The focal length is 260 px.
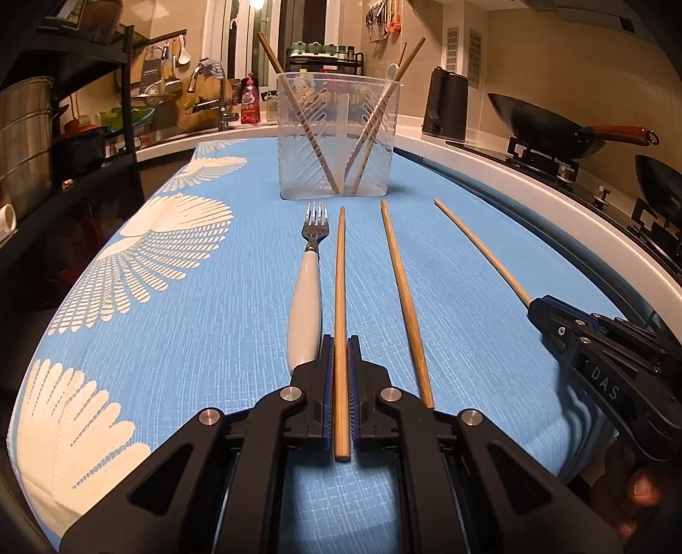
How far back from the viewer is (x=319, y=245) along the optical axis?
21.6cm

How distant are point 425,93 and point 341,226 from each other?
109.7 centimetres

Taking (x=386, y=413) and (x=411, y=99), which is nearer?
(x=386, y=413)

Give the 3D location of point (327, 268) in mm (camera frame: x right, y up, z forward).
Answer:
(-10, 6, 187)

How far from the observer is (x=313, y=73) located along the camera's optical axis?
222 millimetres

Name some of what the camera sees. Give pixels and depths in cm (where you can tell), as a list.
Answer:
- black kettle (445, 105): 65.3 cm
- wooden chopstick (340, 264): 18.7 cm
- clear plastic holder (336, 140)
- blue patterned cloth (171, 333): 12.8 cm
- white-handled fork (305, 281): 16.1 cm
- wok (541, 124): 37.1 cm

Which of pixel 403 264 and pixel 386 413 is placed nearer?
pixel 386 413

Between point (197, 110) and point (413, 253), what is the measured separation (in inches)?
49.97

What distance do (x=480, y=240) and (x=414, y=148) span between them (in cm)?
41.6

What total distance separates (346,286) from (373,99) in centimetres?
23.5

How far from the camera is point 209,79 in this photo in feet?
2.665

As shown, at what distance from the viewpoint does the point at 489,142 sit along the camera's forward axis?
2.951ft

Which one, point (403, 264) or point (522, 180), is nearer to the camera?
point (403, 264)

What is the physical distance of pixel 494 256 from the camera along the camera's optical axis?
0.213m

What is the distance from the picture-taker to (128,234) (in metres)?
0.220

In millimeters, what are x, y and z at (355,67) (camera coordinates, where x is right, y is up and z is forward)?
(74, 1150, 1099)

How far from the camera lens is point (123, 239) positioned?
0.688 ft

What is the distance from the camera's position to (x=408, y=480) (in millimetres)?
43
